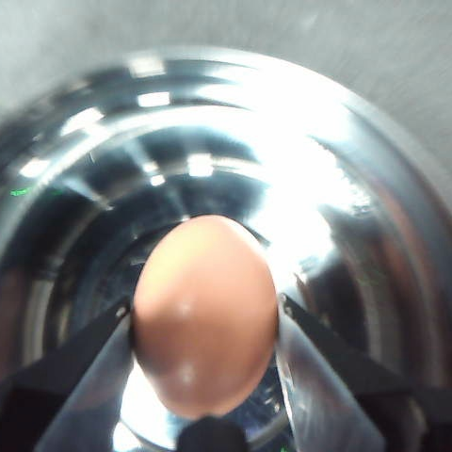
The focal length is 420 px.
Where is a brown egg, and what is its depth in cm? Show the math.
Location: (204, 308)
Endpoints: (204, 216), (204, 414)
Size in the image = 414 - 216 = 198 px
Physical size ~ 5.4 cm
Distance from the camera = focal length * physical size / size in the image = 420 * 5.4 / 198 = 11.5 cm
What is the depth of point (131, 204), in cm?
24.6
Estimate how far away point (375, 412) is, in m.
0.07
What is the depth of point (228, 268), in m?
0.11
